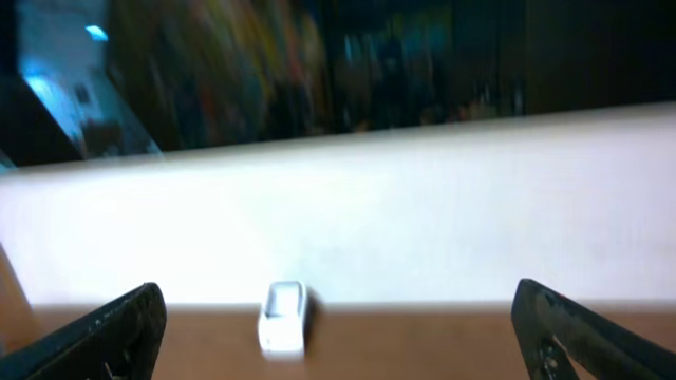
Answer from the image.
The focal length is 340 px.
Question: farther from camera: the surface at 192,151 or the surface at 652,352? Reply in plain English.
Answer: It's the surface at 192,151.

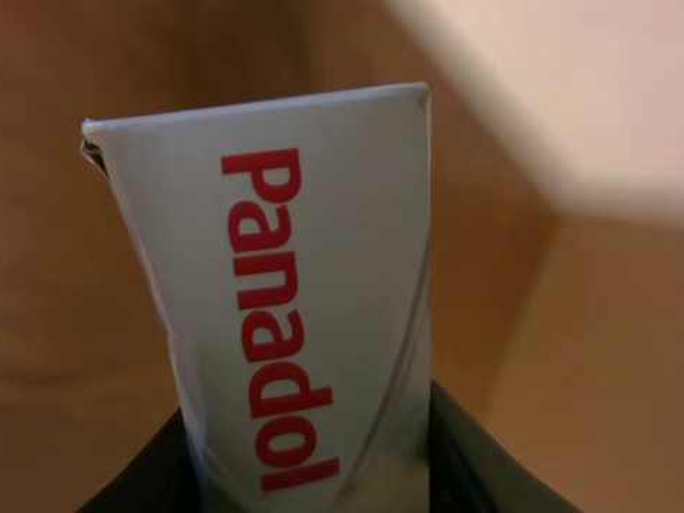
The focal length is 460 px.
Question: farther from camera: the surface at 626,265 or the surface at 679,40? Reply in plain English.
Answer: It's the surface at 626,265.

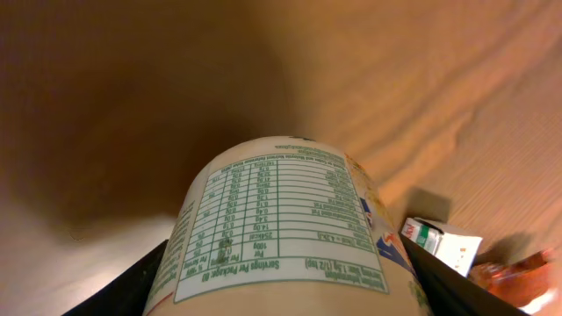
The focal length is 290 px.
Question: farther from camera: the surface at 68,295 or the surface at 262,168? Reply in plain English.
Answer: It's the surface at 68,295.

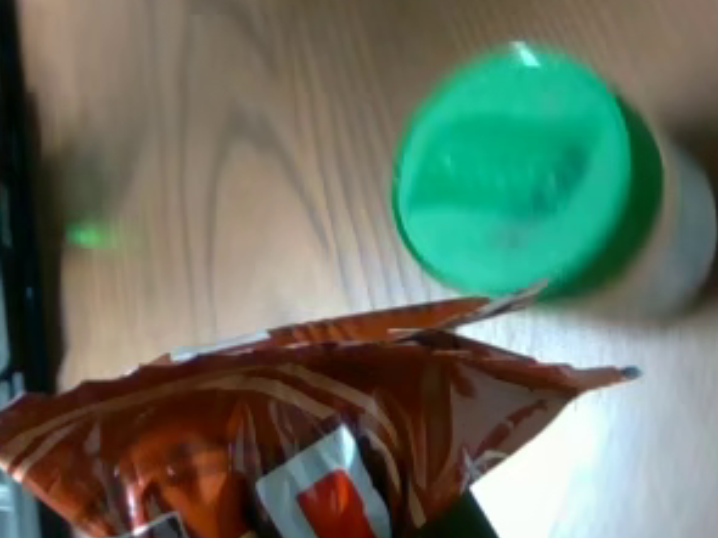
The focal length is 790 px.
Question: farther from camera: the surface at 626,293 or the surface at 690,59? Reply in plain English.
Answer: It's the surface at 690,59.

